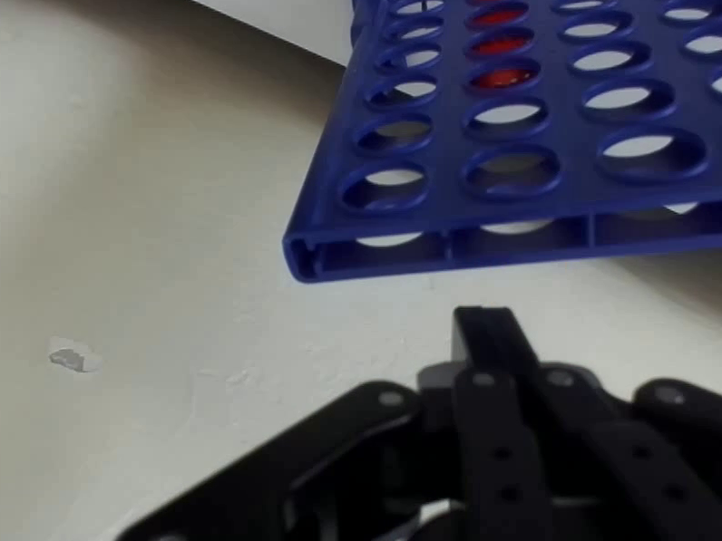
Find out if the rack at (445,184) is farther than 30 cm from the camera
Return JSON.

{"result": false}

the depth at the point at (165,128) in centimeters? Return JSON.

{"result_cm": 38.0}

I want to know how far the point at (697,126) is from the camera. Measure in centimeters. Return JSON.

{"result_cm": 17.3}

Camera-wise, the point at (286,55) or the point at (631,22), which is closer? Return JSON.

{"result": "point at (631,22)"}

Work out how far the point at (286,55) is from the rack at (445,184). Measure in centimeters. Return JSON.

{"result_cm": 34.7}

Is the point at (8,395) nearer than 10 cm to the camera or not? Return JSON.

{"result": false}

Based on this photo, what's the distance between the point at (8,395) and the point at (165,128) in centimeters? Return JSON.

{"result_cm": 18.8}

